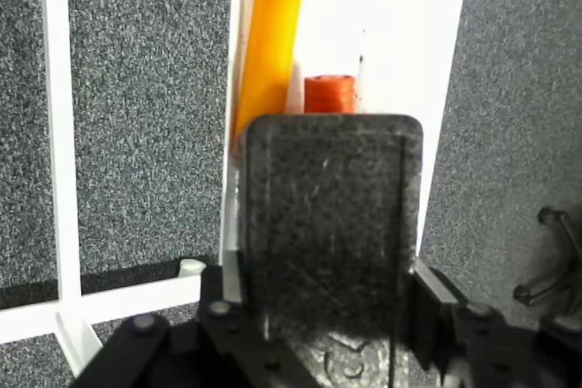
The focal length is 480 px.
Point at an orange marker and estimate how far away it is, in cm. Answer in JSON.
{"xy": [271, 37], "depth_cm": 16.0}
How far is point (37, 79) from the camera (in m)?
0.85
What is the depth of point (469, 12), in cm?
137.0
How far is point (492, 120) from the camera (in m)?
1.56
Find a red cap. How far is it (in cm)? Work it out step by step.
Pixel: (329, 95)
Edges: (303, 94), (356, 94)
Span in the image = 356 - 303 = 53 px
Physical span ~ 1.9 cm
Distance from the camera = focal length * physical span / span in the image = 480 * 1.9 / 53 = 17.2 cm
